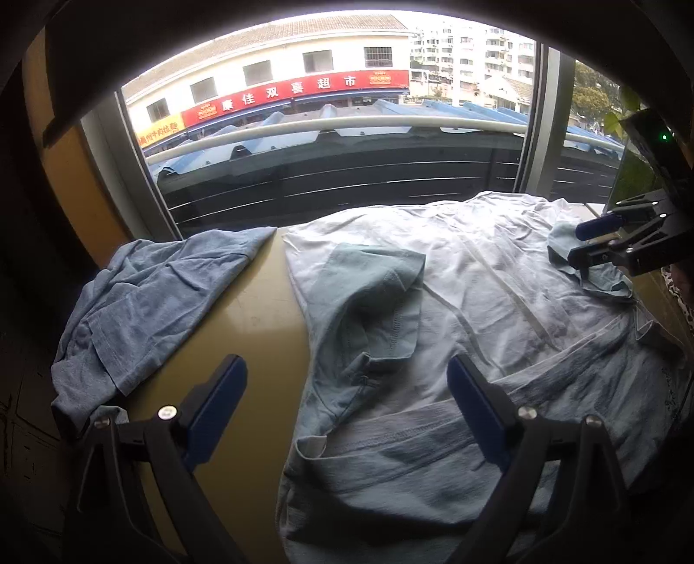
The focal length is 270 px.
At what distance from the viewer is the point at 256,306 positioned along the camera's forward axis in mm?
235

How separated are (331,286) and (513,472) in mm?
193

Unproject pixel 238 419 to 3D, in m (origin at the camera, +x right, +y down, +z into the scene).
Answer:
(-0.079, 0.099, 0.164)

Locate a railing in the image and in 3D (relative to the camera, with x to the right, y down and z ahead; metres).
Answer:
[348,123], at (0.000, -0.323, 0.472)

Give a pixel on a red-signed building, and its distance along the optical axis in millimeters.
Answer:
(295, 93), 429 millimeters

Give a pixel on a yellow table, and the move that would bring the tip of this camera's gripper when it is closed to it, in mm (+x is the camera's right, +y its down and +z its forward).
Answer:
[264,311], offset (-74, -9, 100)

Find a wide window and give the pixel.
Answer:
(329, 174)

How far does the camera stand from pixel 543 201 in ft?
1.027

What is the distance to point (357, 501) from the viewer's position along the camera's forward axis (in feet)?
0.386

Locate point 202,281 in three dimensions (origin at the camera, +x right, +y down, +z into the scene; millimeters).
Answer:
(-154, -2, 253)

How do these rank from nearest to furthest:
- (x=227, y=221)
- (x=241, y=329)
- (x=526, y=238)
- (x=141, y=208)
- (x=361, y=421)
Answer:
(x=361, y=421) → (x=241, y=329) → (x=526, y=238) → (x=141, y=208) → (x=227, y=221)

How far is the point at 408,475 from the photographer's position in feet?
0.420

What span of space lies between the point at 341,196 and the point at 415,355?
20.46 inches

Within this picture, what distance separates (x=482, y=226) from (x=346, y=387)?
0.779 feet

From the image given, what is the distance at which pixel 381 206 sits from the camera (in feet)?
1.068

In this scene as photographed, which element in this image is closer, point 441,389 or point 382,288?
point 441,389

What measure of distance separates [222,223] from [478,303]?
645mm

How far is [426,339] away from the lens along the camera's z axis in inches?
7.61

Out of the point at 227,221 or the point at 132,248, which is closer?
the point at 132,248

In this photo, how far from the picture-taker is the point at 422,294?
0.221 metres

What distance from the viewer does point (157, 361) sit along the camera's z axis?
0.192 metres
